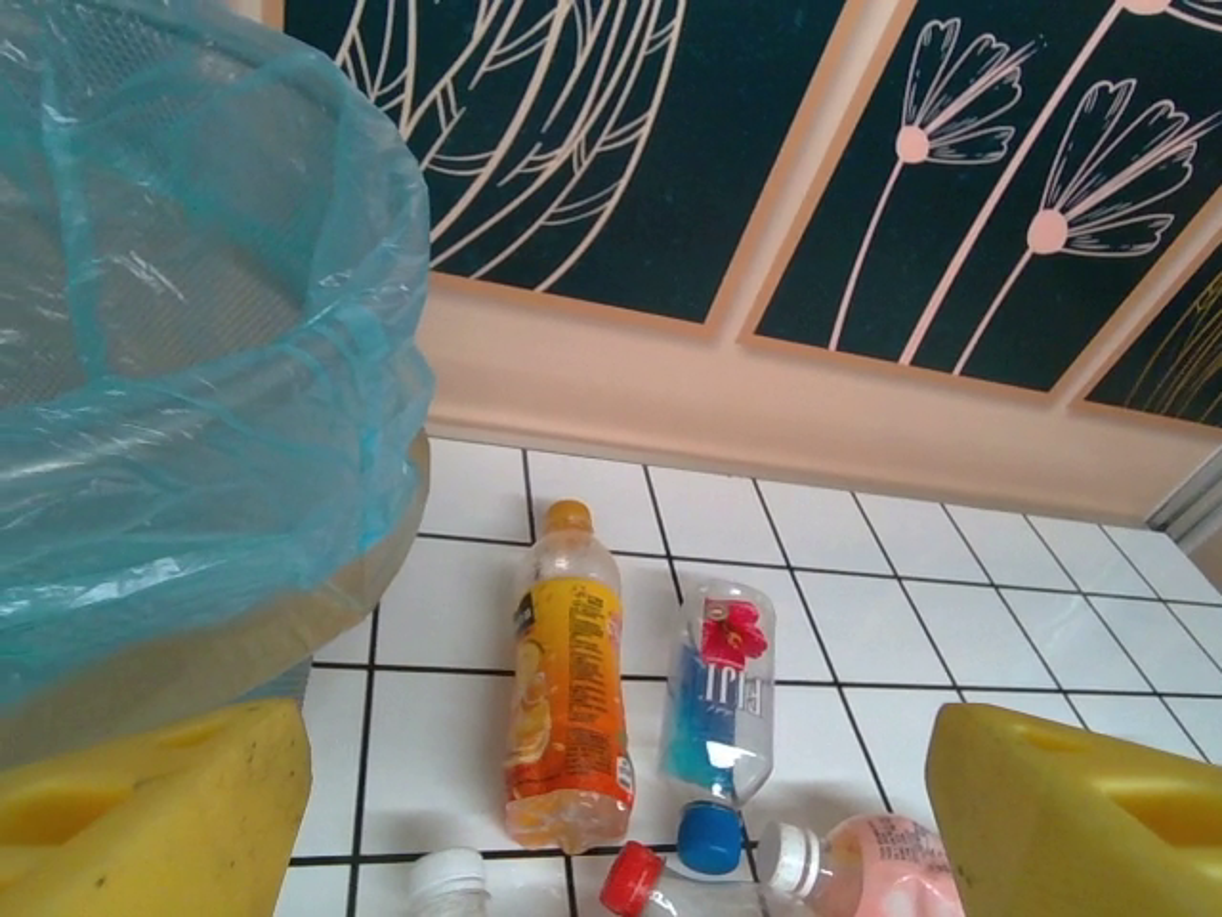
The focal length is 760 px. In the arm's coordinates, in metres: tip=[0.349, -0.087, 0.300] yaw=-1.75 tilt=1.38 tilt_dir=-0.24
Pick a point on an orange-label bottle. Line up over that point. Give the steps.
Orange-label bottle: at (568, 696)
Where the gripper would land: below the image
Offset right in the image ~ 0.050 m
Offset up in the image ~ 0.166 m
Image right, in the arm's axes = (cos(yaw), sin(yaw)) = (cos(-1.75), sin(-1.75)) = (-0.178, -0.984)
Image up, in the arm's axes = (-sin(yaw), cos(yaw)) = (0.984, -0.178)
Move = offset right * image right + offset up * image up = 0.050 * (-0.178, -0.984) + 0.166 * (0.984, -0.178) = (0.154, -0.079) m
Target = tip + move = (0.349, -0.087) + (0.154, -0.079) = (0.503, -0.166) m
Distance to move = sqrt(0.154**2 + (-0.079)**2) = 0.173 m
Already lined up (within 0.02 m)? 0.173 >= 0.02, so no
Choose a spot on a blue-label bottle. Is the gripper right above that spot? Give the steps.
Blue-label bottle: at (720, 715)
Where the gripper would land: below the image
Offset right in the image ~ 0.135 m
Offset up in the image ~ 0.177 m
Image right, in the arm's axes = (cos(yaw), sin(yaw)) = (cos(-1.75), sin(-1.75)) = (-0.178, -0.984)
Image up, in the arm's axes = (-sin(yaw), cos(yaw)) = (0.984, -0.178)
Move = offset right * image right + offset up * image up = 0.135 * (-0.178, -0.984) + 0.177 * (0.984, -0.178) = (0.150, -0.164) m
Target = tip + move = (0.349, -0.087) + (0.150, -0.164) = (0.499, -0.251) m
Distance to move = sqrt(0.150**2 + (-0.164)**2) = 0.222 m
Lined up (within 0.02 m)? 0.222 >= 0.02, so no
